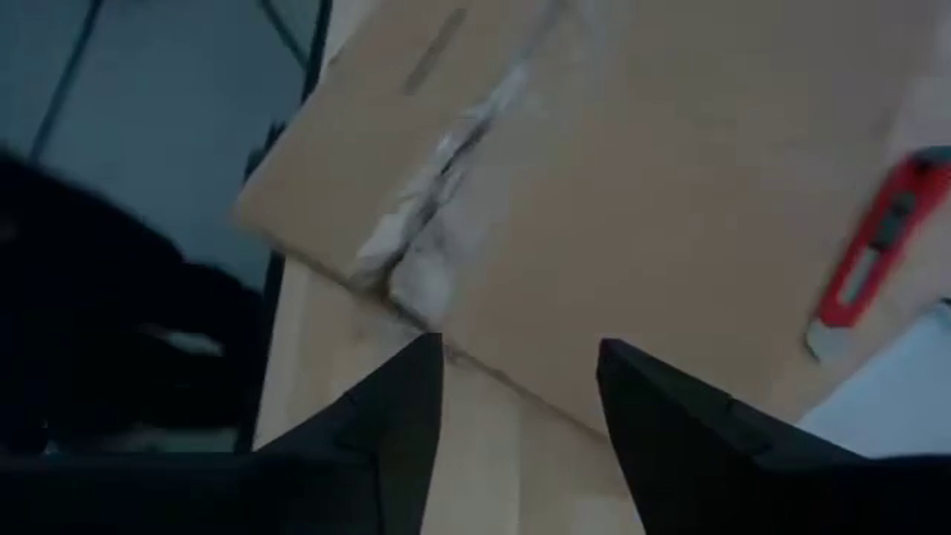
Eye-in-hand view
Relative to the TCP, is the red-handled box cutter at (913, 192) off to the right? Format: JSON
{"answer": true}
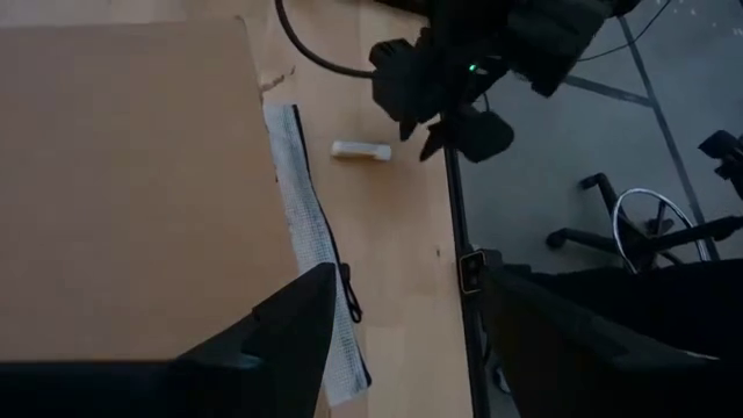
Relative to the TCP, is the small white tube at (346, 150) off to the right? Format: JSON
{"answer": false}
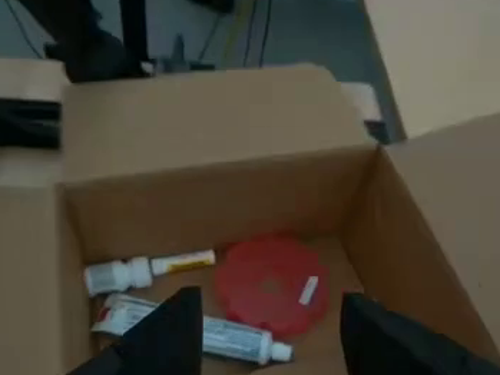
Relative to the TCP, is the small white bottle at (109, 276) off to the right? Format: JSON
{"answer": false}
